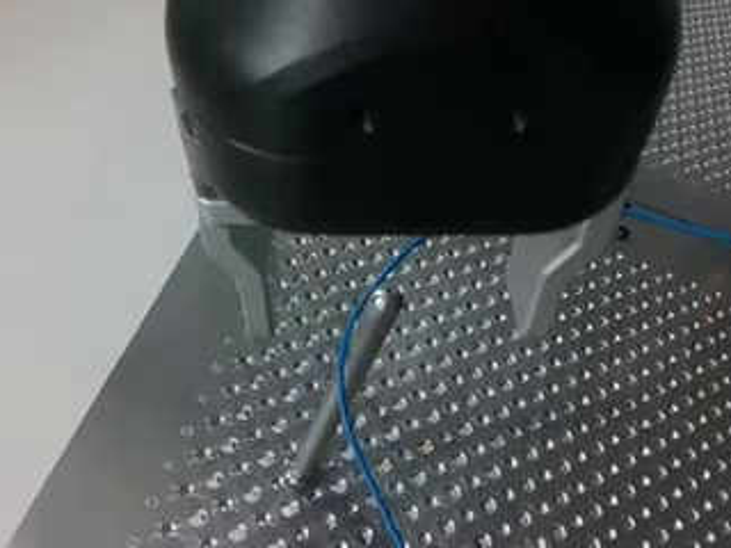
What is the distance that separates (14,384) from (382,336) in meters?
0.21

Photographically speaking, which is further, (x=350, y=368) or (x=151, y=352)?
(x=151, y=352)

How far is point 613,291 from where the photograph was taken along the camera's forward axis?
502 mm

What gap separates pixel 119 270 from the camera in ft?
1.33

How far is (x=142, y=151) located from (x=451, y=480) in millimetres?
297

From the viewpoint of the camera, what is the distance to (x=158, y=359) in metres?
0.37

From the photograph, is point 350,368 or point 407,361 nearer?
point 350,368

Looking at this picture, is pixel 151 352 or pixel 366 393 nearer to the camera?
pixel 151 352

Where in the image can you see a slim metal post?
[330,405]

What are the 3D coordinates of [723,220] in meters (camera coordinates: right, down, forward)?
(0.296, -0.044, 0.589)

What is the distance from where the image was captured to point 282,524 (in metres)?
0.34

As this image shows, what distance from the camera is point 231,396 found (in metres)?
0.37

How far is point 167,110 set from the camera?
1.674ft

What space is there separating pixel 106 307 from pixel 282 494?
0.14 meters

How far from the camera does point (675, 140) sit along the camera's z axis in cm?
64.6

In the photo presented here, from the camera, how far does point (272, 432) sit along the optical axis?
364 mm

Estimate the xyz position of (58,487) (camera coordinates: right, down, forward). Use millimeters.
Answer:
(-144, 100, 319)

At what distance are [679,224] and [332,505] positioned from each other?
1.241 ft
